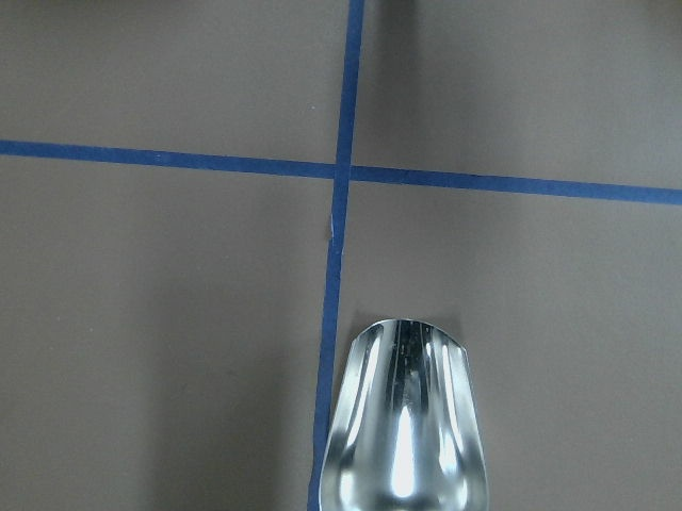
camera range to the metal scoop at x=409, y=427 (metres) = 0.309
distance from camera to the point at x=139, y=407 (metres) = 0.332
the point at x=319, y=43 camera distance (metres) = 0.335
